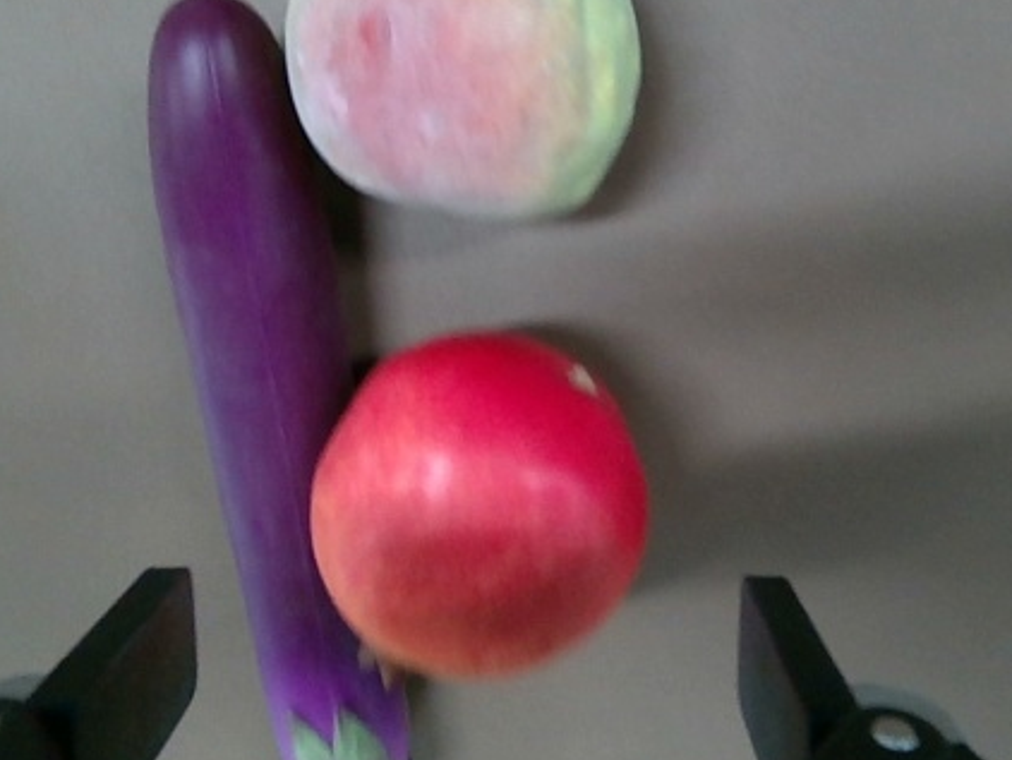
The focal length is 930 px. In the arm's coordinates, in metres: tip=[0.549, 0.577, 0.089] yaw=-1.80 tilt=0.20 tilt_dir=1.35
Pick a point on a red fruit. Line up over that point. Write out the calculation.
Red fruit: pixel (478, 504)
Spot straight below the gripper: (497, 551)
Gap right in the image: about -0.003 m
Gap up in the image: about 0.010 m
Image right, in the arm's axes = (cos(yaw), sin(yaw)) = (cos(-1.80), sin(-1.80)) = (-0.227, -0.974)
Image up, in the arm's axes = (-sin(yaw), cos(yaw)) = (0.974, -0.227)
Move = gap right * image right + gap up * image up = -0.003 * (-0.227, -0.974) + 0.010 * (0.974, -0.227) = (0.010, 0.001) m
Goal = tip + move = (0.549, 0.577) + (0.010, 0.001) = (0.559, 0.578) m
Distance to move = sqrt(0.010^2 + 0.001^2) = 0.010 m
Lined up to begin with (within 0.02 m)? 0.010 < 0.02, so yes
